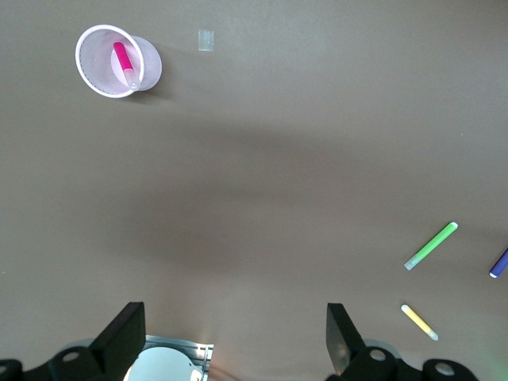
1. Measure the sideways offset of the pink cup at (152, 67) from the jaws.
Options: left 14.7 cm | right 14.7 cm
left 14.7 cm
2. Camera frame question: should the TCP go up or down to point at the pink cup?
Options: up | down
up
